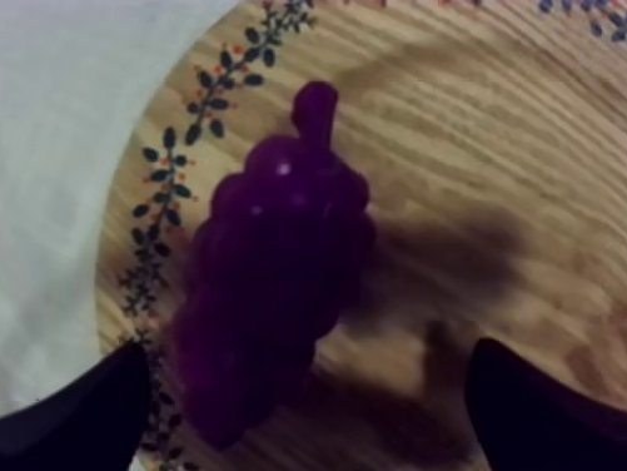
Question: Give a pixel on the board, and its distance along the optical axis in mm.
Answer: x=528, y=188, 180 mm

Question: How far off is point x=431, y=247 from whoever took this picture, in mm? Digits only.
Answer: 189

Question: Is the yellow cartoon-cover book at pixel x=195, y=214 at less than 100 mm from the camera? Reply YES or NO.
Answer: Not in view

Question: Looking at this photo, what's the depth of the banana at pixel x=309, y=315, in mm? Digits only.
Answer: Not in this picture

